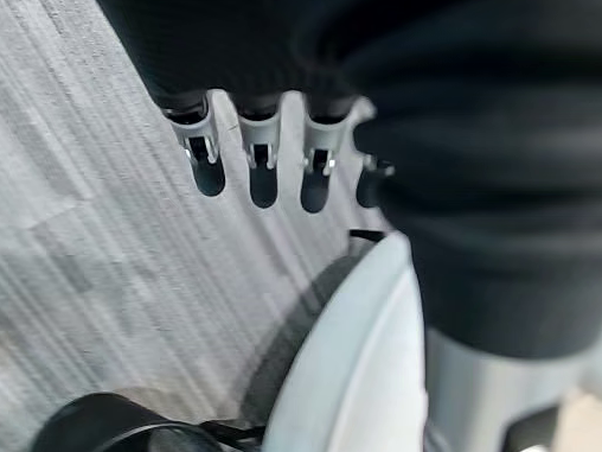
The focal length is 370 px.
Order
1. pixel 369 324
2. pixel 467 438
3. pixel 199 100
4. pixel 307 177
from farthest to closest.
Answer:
1. pixel 369 324
2. pixel 307 177
3. pixel 199 100
4. pixel 467 438

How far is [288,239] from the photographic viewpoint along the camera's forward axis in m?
0.774

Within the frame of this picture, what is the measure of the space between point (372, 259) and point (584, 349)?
610 mm

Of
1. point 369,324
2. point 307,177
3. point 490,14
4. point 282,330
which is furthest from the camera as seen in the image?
point 282,330

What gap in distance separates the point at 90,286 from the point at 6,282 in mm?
94

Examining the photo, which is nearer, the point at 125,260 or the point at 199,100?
the point at 199,100

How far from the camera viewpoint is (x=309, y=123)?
0.143 meters

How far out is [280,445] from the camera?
53.7 centimetres

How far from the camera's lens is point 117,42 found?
0.606 meters

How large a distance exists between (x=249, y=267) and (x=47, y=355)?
0.330 meters

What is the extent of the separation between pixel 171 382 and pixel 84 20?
56.0cm

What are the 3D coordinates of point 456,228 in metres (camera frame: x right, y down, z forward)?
(0.024, 0.000, 0.055)

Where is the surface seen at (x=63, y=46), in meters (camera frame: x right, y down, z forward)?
(-0.332, -0.249, 0.562)

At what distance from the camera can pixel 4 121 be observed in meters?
0.514

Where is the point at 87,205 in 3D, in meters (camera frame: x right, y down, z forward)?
(-0.308, -0.027, 0.559)

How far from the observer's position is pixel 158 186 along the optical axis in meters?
0.621

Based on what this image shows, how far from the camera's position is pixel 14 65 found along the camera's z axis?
0.526m

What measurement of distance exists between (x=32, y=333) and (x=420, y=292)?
596mm

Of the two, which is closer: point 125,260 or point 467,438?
point 467,438

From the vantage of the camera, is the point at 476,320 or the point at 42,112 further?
the point at 42,112

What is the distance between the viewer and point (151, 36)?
82mm

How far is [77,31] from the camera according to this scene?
574 mm

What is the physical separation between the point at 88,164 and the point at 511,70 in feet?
2.035
